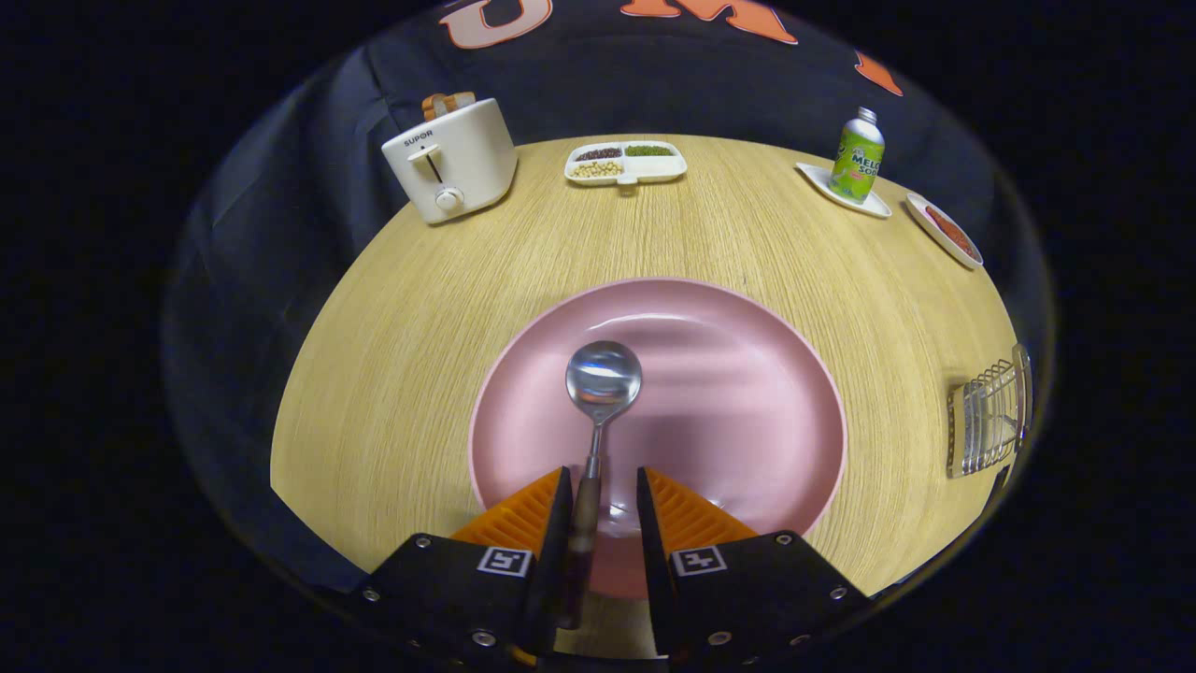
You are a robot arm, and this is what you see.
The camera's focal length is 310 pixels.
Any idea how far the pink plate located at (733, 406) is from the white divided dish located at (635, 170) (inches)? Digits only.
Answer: 13.2
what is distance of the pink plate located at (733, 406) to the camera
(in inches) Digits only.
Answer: 6.5
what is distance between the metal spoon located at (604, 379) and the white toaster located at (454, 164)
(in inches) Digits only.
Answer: 12.5
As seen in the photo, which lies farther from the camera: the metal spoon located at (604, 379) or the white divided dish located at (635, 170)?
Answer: white divided dish
